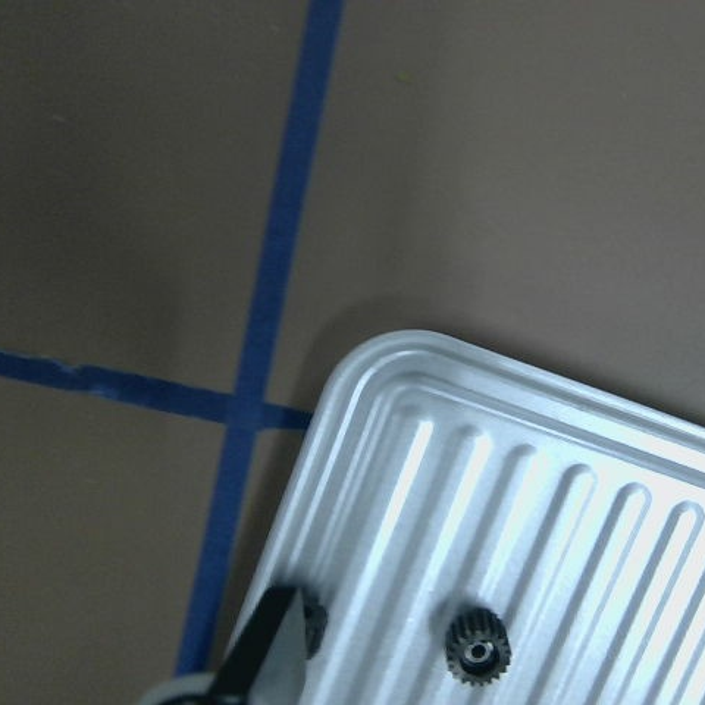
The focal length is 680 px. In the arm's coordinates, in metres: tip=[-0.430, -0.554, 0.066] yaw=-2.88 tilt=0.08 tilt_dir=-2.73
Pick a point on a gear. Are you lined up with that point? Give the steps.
Gear: pixel (479, 646)
Spot straight below the gripper: (475, 507)
Gap right in the picture ≈ 0.000 m
Gap up in the picture ≈ -0.047 m
Picture right, in the arm's axes = (cos(yaw), sin(yaw)) = (cos(-2.88), sin(-2.88)) = (-0.966, -0.259)
Picture up, in the arm's axes = (-sin(yaw), cos(yaw)) = (0.259, -0.966)
Move = gap right × picture right + gap up × picture up = 0.000 × (-0.966, -0.259) + (-0.047) × (0.259, -0.966) = (-0.012, 0.045) m
Goal = tip + move = (-0.430, -0.554) + (-0.012, 0.045) = (-0.442, -0.509) m
Distance to move = √((-0.012)² + 0.045²) = 0.047 m
Lined up (within 0.02 m)? 0.047 ≥ 0.02, so no
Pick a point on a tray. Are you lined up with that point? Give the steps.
Tray: pixel (422, 356)
Spot straight below the gripper: (475, 507)
Gap right in the picture ≈ -0.016 m
Gap up in the picture ≈ 0.051 m
Picture right, in the arm's axes = (cos(yaw), sin(yaw)) = (cos(-2.88), sin(-2.88)) = (-0.966, -0.259)
Picture up, in the arm's axes = (-sin(yaw), cos(yaw)) = (0.259, -0.966)
Move = gap right × picture right + gap up × picture up = -0.016 × (-0.966, -0.259) + 0.051 × (0.259, -0.966) = (0.029, -0.045) m
Goal = tip + move = (-0.430, -0.554) + (0.029, -0.045) = (-0.401, -0.599) m
Distance to move = √(0.029² + (-0.045)²) = 0.054 m
Lined up (within 0.02 m)? 0.054 ≥ 0.02, so no
